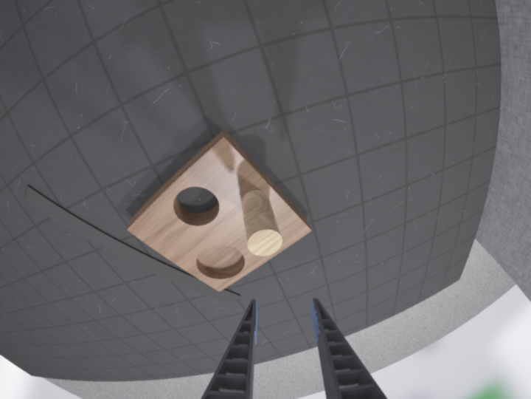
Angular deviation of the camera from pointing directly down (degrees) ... 33°
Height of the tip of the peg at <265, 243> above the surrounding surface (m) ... 0.05 metres
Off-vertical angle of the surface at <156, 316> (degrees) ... 90°
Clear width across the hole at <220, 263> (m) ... 0.05 metres
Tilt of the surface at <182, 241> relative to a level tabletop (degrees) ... 0°
